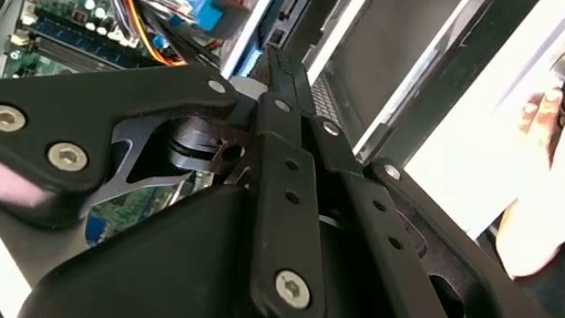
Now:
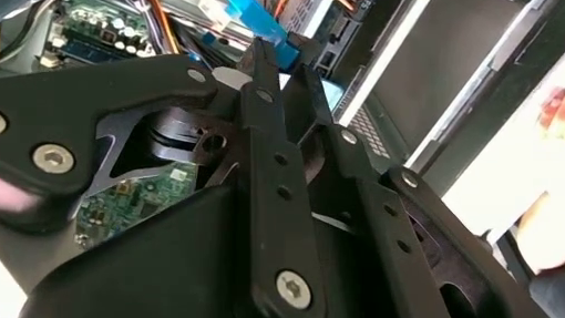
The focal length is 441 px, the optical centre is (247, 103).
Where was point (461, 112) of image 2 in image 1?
[409, 95]
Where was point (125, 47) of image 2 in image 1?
[96, 28]
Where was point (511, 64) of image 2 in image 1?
[457, 47]
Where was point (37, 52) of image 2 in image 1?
[10, 31]
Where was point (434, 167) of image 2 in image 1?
[383, 150]
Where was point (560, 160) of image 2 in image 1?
[533, 161]
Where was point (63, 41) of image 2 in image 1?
[33, 19]
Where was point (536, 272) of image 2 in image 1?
[515, 278]
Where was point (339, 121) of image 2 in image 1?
hidden
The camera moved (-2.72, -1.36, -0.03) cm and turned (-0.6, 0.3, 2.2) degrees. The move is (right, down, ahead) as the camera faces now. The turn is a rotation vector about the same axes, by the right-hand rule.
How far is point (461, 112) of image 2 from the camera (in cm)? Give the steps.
Match in image 1: (409, 95)
Lens distortion: small
With the camera's turn undone = (409, 95) rotated by (0.6, -0.3, -2.2) degrees = (406, 84)
Disparity in x = 406 - 461 = -55 px
Pixels from centre = 406 - 247 = 159 px
Depth = (focal length × move right - pixels from centre × move ahead) / disparity = (441 × (-2.72) - 159 × (-0.03)) / (-55) = (-1199.52 - (-4.77)) / (-55) = -1194.75 / (-55) = 21.7 cm
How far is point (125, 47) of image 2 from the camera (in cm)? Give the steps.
Match in image 1: (96, 28)
Lens distortion: small
With the camera's turn undone = (96, 28) rotated by (0.6, -0.3, -2.2) degrees = (90, 29)
Disparity in x = 90 - 125 = -35 px
Pixels from centre = 90 - 247 = -157 px
Depth = (focal length × move right - pixels from centre × move ahead) / disparity = (441 × (-2.72) - (-157) × (-0.03)) / (-35) = (-1199.52 - 4.71) / (-35) = -1204.23 / (-35) = 34.4 cm
